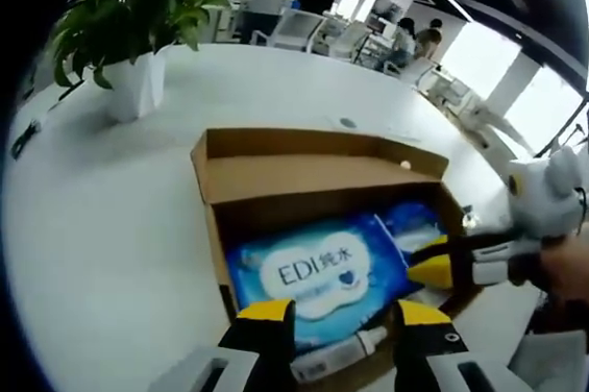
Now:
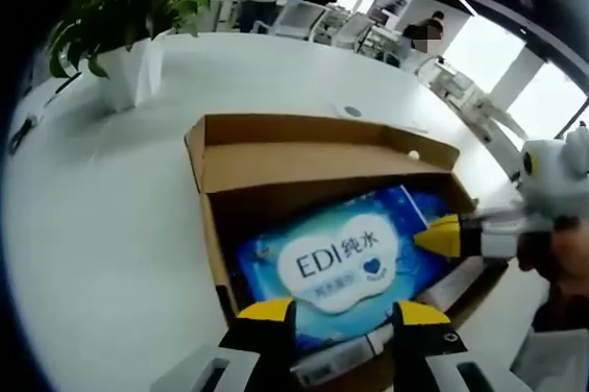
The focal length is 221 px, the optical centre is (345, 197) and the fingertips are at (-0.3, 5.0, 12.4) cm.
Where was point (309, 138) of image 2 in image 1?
[305, 150]
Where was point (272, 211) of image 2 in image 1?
[267, 220]
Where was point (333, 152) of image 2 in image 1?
[327, 164]
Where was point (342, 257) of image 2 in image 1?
[319, 268]
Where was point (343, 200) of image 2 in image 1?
[335, 211]
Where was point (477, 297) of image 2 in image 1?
[464, 300]
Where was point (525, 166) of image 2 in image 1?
[511, 186]
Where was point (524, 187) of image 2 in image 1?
[512, 205]
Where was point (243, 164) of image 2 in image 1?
[243, 176]
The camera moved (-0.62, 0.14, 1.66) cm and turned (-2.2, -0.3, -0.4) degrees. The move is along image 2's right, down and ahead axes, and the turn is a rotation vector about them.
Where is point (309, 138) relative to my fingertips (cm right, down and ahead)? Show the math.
Match in image 1: (305, 150)
Lens distortion: small
With the camera's turn undone = (305, 150) rotated by (2.2, 0.3, 0.4) degrees = (306, 141)
Shift in x = 306 - 309 = -3 px, too small to triangulate
Estimated depth ≈ 31.3 cm
Right of the camera ≈ -5.3 cm
Down from the camera ≈ -8.7 cm
From the fingertips = (right, down, depth) - fingertips = (-5.3, -8.7, 31.3) - (-0.3, 5.0, 12.4) = (-5.0, -13.7, 18.9) cm
Between the fingers? no
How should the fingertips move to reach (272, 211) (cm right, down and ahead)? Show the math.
Match in image 1: (267, 220)
Lens distortion: small
With the camera's turn undone = (267, 220) rotated by (2.2, 0.3, 0.4) degrees = (268, 211)
Shift in x = 268 - 272 = -4 px, too small to triangulate
Estimated depth ≈ 17.0 cm
Right of the camera ≈ -5.8 cm
Down from the camera ≈ 1.1 cm
From the fingertips = (right, down, depth) - fingertips = (-5.8, 1.1, 17.0) - (-0.3, 5.0, 12.4) = (-5.5, -3.9, 4.6) cm
Between the fingers? no
